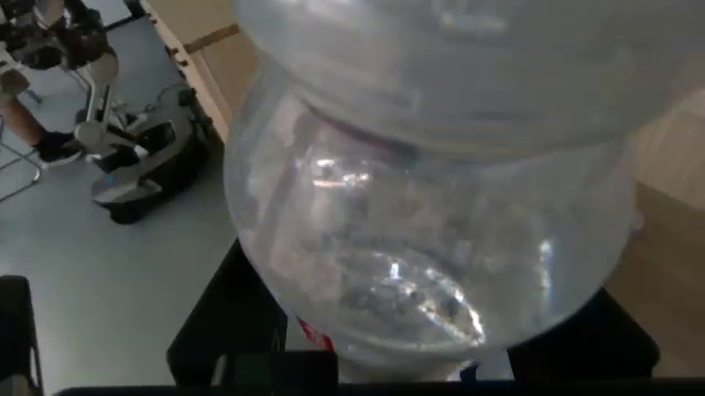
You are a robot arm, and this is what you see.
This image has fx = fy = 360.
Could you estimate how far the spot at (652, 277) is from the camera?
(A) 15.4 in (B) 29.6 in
A
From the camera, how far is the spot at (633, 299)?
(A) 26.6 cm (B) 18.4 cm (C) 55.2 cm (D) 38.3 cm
D
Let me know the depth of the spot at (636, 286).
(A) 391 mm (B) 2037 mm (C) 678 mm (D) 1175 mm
A
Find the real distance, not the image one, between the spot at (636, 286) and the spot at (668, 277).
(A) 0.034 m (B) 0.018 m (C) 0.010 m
A
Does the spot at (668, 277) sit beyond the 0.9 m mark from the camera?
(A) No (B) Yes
A
